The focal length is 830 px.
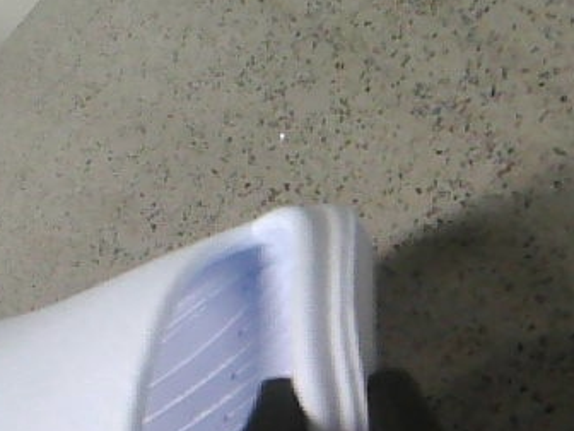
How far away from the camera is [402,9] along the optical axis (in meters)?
0.283

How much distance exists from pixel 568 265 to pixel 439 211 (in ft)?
0.157

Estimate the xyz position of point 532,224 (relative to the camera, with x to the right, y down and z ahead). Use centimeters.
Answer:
(6.6, 0.3, 22.0)

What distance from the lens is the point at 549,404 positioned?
0.203 metres

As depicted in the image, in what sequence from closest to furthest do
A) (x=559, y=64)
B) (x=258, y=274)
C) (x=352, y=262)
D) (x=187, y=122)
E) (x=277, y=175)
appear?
(x=352, y=262), (x=258, y=274), (x=559, y=64), (x=277, y=175), (x=187, y=122)

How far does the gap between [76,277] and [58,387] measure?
250mm

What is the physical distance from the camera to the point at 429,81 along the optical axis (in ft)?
0.868

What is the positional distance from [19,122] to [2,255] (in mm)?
87

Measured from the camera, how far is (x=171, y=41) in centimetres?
40.4

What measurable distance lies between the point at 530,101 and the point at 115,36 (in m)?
0.281

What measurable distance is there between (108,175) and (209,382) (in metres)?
0.267

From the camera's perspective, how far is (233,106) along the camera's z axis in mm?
348

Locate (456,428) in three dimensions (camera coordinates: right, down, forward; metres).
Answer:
(0.046, 0.057, 0.222)

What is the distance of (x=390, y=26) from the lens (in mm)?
287

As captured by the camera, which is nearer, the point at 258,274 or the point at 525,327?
the point at 258,274

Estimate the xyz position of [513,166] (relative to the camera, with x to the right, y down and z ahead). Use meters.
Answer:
(0.063, -0.014, 0.231)

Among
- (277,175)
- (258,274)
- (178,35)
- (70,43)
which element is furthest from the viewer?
(70,43)

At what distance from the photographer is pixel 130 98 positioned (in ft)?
1.381

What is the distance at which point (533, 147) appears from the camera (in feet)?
0.744

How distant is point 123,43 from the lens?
0.444 m

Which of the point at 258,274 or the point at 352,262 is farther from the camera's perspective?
the point at 258,274

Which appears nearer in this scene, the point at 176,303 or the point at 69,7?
the point at 176,303

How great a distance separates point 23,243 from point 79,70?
3.97 inches
